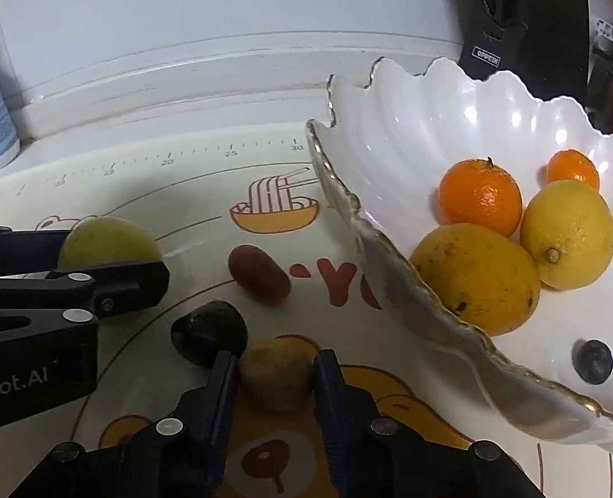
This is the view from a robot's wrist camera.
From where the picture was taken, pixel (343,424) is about 0.077 meters away.
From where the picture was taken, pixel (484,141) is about 0.237 meters away.
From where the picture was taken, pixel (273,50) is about 0.322 meters away.
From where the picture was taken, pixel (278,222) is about 0.196 meters away.
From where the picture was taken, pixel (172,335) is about 0.128 meters away.
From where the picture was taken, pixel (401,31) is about 0.334 meters away.
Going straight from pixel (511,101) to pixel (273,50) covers 0.236 meters.
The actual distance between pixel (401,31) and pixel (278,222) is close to 0.300 meters.
